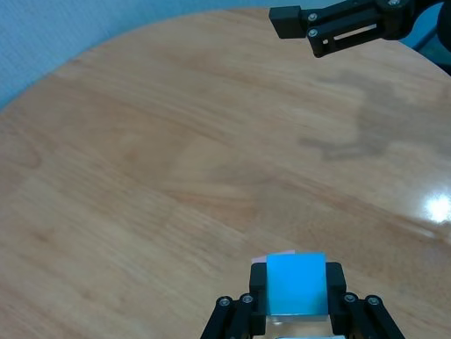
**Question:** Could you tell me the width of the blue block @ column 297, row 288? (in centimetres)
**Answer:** 2.8

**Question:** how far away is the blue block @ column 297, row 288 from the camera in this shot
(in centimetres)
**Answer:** 16.2

